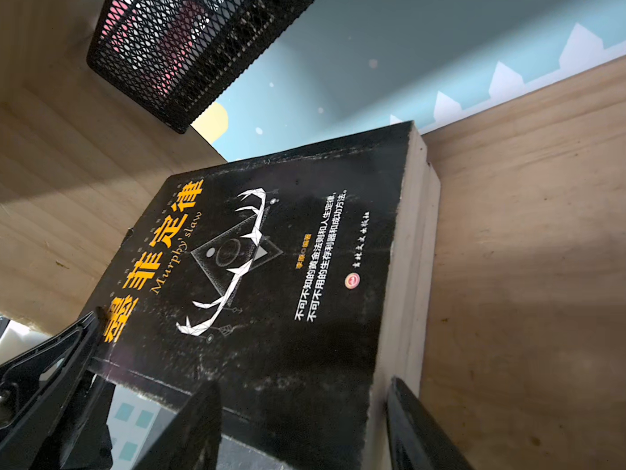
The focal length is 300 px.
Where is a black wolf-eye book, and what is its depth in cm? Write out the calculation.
Pixel: (263, 287)
Opposite edges: (224, 430), (369, 131)
Span in pixels = sqrt((369 - 224)**2 + (430 - 131)**2) = 332 px
True span ~ 12.8 cm
Distance = focal length * true span / span in pixels = 300 * 12.8 / 332 = 11.6 cm
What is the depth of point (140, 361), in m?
0.147
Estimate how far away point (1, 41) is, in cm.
15.1
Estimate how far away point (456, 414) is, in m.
0.110
